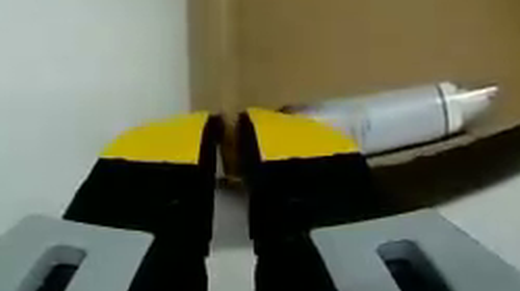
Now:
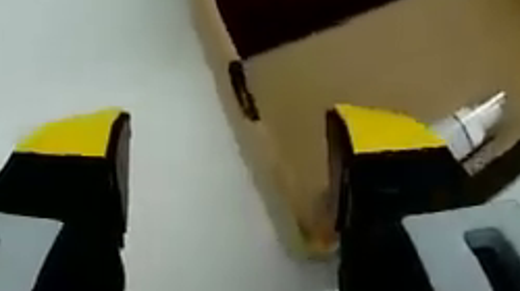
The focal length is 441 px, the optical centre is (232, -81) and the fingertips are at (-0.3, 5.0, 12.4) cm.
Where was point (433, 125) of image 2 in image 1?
[410, 92]
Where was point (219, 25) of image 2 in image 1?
out of view
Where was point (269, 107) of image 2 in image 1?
out of view
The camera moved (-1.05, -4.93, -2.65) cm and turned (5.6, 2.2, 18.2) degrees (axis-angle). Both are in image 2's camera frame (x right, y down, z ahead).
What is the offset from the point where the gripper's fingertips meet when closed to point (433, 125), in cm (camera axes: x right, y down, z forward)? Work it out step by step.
In image 1: (410, 92)
Lens distortion: too large to triangulate
Depth ≈ 23.5 cm
Right of the camera ≈ 12.7 cm
Down from the camera ≈ 13.0 cm
Offset = (right, down, depth) - fingertips = (12.7, 13.0, 23.5) - (-0.3, 5.0, 12.4) = (13.0, 8.0, 11.1) cm
Would closing now pinch that exact spot? no
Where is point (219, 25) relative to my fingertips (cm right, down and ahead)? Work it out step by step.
In image 1: out of view, so can't triangulate
Depth ≈ 19.1 cm
Right of the camera = (x - centre x) * depth / focal length = (219 - 232) * 19.1 / 441 = -0.6 cm
Down from the camera = (y - centre y) * depth / focal length = (25 - (-81)) * 19.1 / 441 = 4.6 cm
Offset = (right, down, depth) - fingertips = (-0.6, 4.6, 19.1) - (-0.3, 5.0, 12.4) = (-0.3, -0.4, 6.7) cm
Would closing now pinch that exact spot? no
